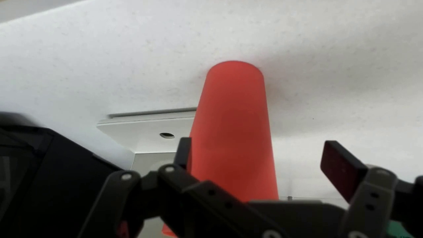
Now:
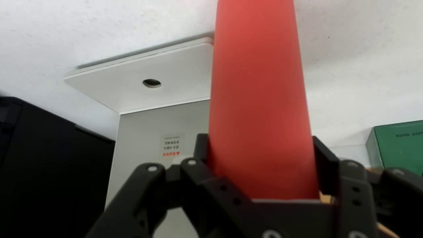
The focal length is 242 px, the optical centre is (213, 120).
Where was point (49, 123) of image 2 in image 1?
[72, 152]
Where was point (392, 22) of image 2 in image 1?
[362, 115]
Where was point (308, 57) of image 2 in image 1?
[297, 129]
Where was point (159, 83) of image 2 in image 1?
[173, 136]
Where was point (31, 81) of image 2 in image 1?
[67, 120]
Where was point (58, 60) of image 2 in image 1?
[95, 109]
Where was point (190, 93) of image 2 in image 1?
hidden
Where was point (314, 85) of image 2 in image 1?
[303, 149]
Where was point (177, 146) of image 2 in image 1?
hidden
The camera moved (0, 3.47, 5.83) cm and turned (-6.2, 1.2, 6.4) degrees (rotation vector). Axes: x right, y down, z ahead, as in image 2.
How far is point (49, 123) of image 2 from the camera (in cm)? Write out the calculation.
In image 1: (72, 152)
Lens distortion: small
With the camera's turn undone = (72, 152) rotated by (6.2, -1.2, -6.4) degrees = (70, 142)
Shift in x = 70 − 49 = 21 px
Pixels from centre = 70 − 213 = -143 px
Depth = (focal length × move right − pixels from centre × move ahead) / shift = (242 × 0 − (-143) × 5.83) / 21 = (0 − (-833.69)) / 21 = 833.69 / 21 = 39.7 cm
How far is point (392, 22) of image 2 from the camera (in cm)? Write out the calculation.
In image 1: (362, 115)
Lens distortion: small
With the camera's turn undone = (362, 115) rotated by (6.2, -1.2, -6.4) degrees = (354, 73)
Shift in y = 73 − 22 = 51 px
Pixels from centre = 73 − 120 = -47 px
Depth = (focal length × move down − pixels from centre × move ahead) / shift = (242 × 3.47 − (-47) × 5.83) / 51 = (839.74 − (-274.01)) / 51 = 1113.75 / 51 = 21.8 cm
